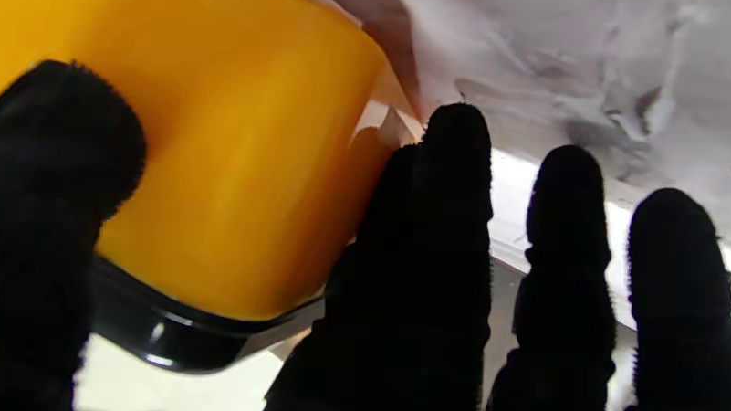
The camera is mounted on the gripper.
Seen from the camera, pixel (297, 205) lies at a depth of 0.09 m.
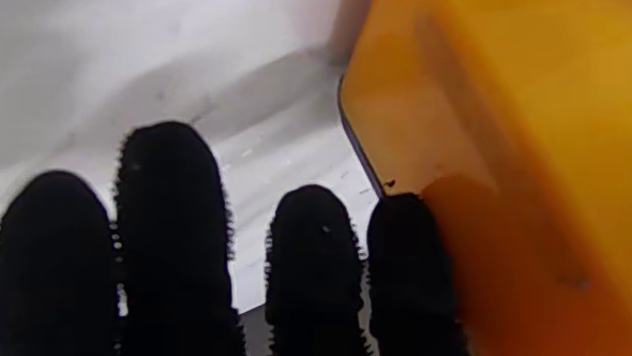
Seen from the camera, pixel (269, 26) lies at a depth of 0.14 m.
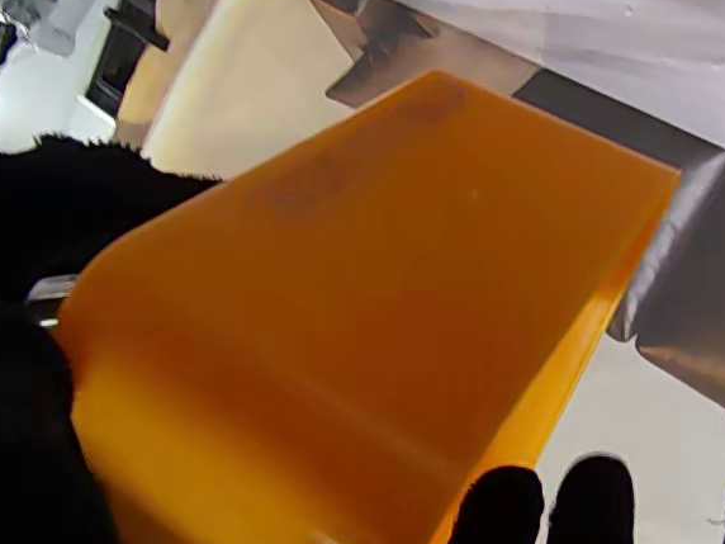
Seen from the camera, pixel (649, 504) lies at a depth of 0.52 m.
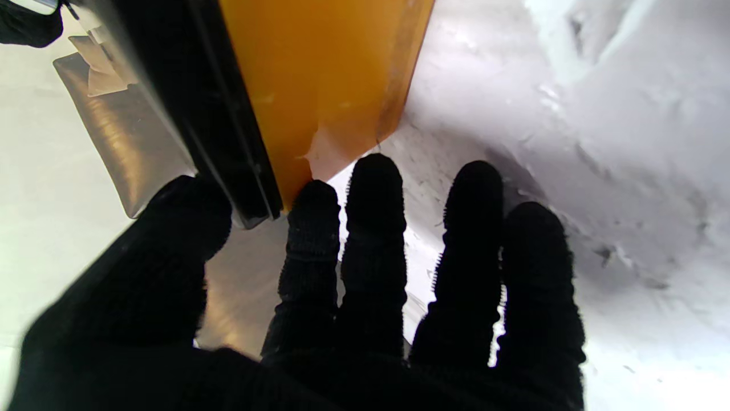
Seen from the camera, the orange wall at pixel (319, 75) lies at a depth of 0.08 m.
